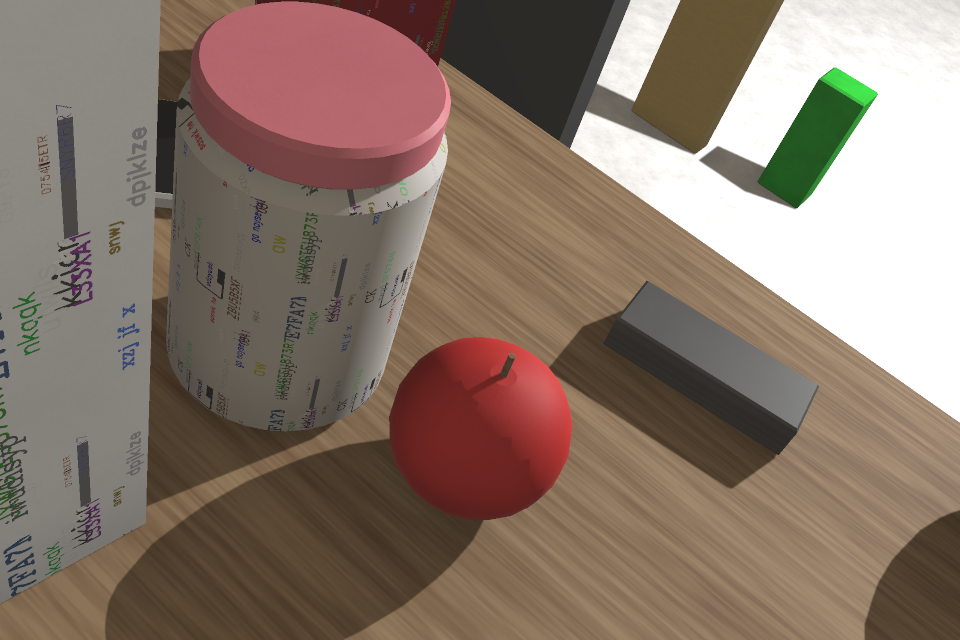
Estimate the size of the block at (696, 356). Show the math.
Physical size ≈ 8.7 cm
Opposite edges: (624, 310), (801, 422)
Apparent size = √((801 − 624)² + (422 − 310)²) = 209 px
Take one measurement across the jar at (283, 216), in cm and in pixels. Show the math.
Physical size ≈ 8.0 cm
Opposite edges: (172, 209), (427, 225)
Apparent size = √((427 − 172)² + (225 − 209)²) = 256 px
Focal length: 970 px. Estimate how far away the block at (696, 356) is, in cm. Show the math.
Depth = focal length × physical size / apparent size = 970 × 8.7 / 209 = 40.4 cm
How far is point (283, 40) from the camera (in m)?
0.293
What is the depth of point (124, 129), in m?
0.199
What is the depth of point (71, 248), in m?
0.211
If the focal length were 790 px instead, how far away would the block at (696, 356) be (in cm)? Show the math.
Depth = focal length × physical size / apparent size = 790 × 8.7 / 209 = 32.9 cm
